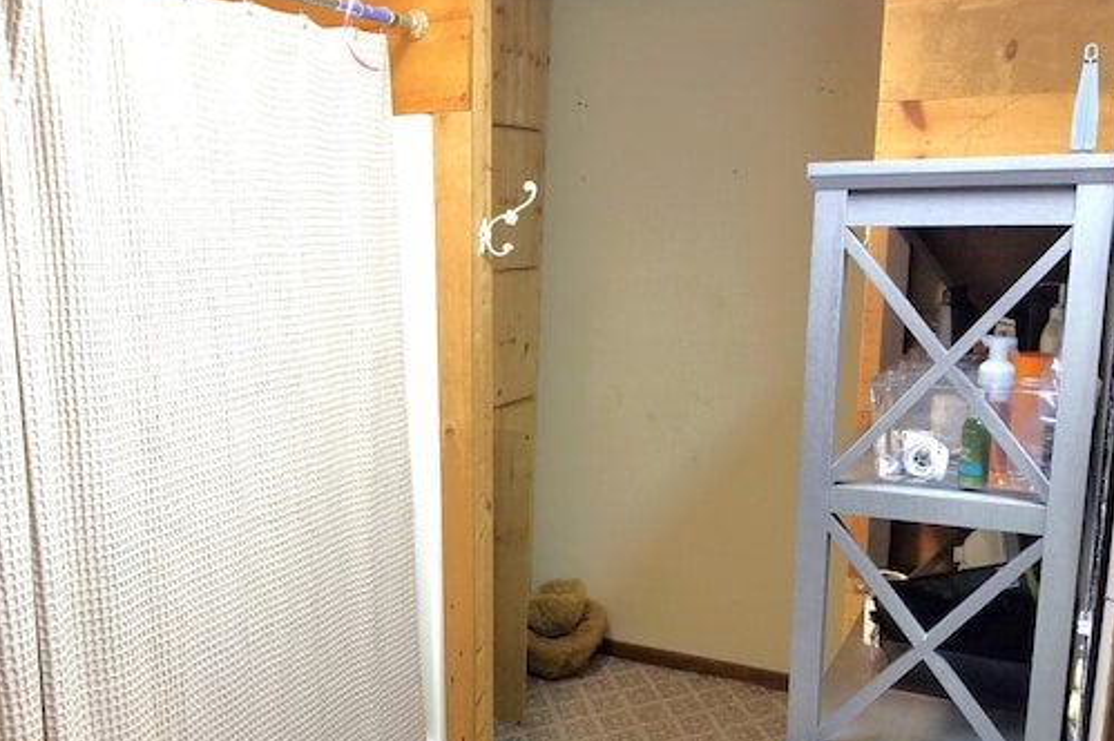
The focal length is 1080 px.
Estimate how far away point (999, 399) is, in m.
1.20
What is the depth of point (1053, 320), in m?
1.27
